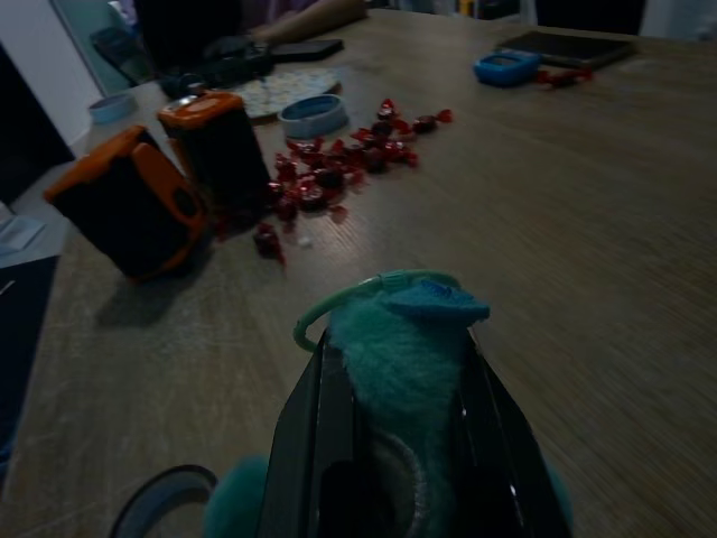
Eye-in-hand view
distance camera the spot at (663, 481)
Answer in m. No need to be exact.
Around 0.16 metres
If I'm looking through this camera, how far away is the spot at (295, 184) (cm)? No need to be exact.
Around 41 centimetres
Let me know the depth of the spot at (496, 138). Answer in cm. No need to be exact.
Around 40 centimetres
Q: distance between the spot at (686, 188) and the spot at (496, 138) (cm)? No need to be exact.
Around 16 centimetres
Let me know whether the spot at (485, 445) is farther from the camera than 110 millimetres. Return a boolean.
False
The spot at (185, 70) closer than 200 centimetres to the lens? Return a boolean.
True
